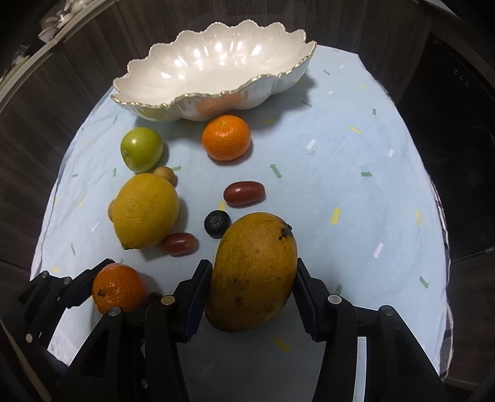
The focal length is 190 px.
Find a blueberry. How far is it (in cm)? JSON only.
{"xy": [217, 222], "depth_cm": 14.5}
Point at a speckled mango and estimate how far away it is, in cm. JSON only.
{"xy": [255, 267], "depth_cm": 9.1}
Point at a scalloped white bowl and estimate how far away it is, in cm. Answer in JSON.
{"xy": [215, 70], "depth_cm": 24.1}
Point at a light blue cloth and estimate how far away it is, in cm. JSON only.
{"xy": [353, 191], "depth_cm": 15.3}
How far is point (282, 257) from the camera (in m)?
0.094
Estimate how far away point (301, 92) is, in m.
0.208
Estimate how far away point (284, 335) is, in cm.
11.8
